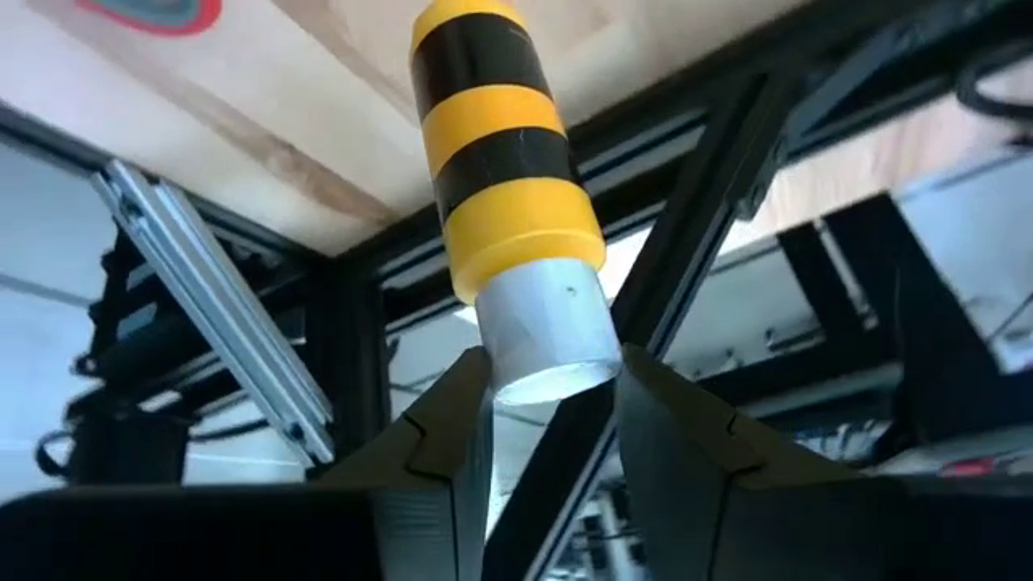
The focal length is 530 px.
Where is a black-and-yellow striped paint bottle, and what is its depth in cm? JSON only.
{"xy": [525, 244], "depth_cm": 9.8}
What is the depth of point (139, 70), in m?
0.172
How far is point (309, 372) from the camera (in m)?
0.252
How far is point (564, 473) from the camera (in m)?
0.184
